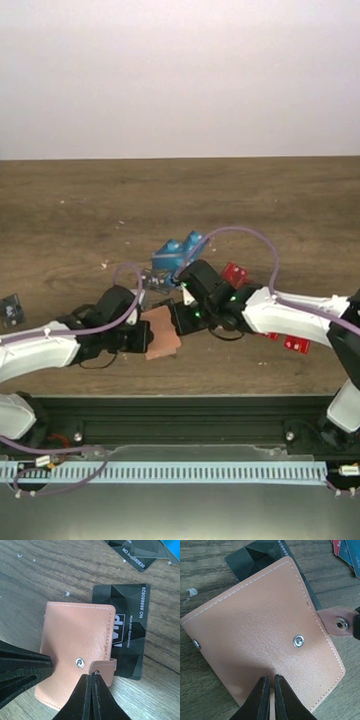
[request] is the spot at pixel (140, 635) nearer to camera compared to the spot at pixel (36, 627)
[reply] Yes
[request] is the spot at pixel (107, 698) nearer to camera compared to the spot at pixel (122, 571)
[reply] Yes
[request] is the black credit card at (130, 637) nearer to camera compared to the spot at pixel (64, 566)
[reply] Yes
